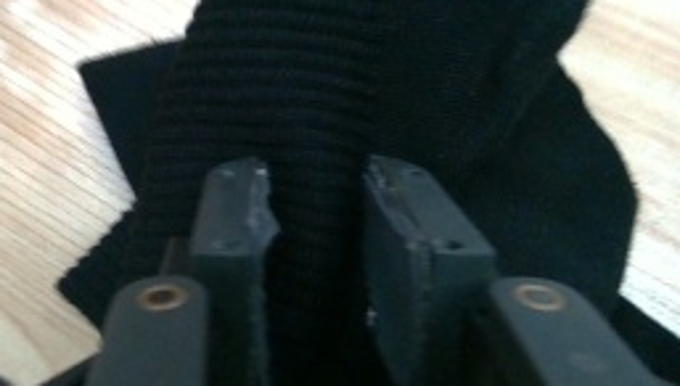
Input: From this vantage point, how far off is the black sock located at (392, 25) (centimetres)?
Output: 11.0
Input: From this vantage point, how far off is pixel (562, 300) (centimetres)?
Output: 7.3
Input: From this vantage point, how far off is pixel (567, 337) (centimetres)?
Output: 6.6
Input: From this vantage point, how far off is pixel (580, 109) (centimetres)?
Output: 13.3
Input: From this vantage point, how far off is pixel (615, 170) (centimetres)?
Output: 13.0
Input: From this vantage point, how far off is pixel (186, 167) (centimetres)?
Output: 10.6
